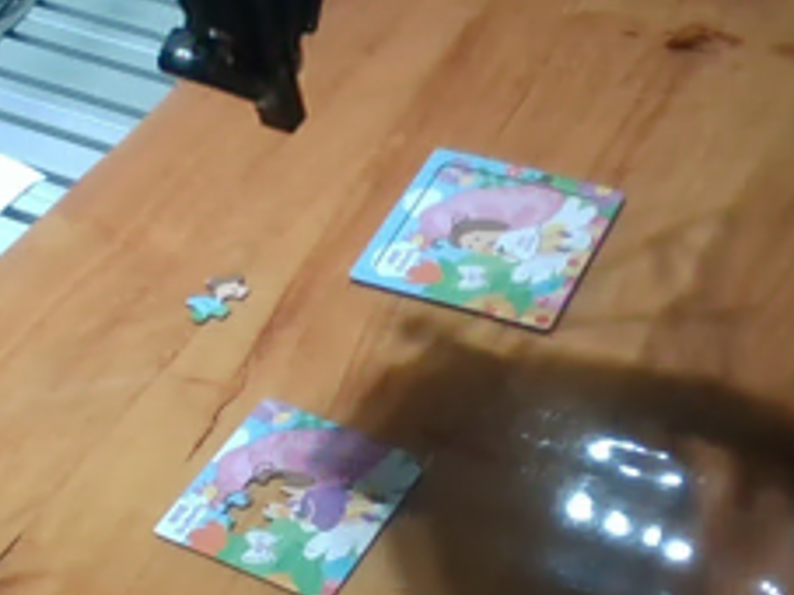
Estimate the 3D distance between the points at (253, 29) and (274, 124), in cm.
7.0
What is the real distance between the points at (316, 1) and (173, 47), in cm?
9.8
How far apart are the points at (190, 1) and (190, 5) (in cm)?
0.2
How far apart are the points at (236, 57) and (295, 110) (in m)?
0.051
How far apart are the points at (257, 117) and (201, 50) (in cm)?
7.9
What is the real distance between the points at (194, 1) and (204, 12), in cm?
0.9
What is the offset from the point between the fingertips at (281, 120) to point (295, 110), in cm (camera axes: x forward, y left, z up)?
-0.5, -0.8, 0.5
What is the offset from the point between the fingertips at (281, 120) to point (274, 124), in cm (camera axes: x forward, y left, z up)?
-1.9, 0.1, -0.5
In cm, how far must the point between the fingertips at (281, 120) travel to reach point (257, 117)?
2.1
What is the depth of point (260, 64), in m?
0.801
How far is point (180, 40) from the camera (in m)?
0.756
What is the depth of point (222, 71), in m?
0.772
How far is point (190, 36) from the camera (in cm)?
75.4
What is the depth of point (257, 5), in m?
0.766
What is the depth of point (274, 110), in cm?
83.6
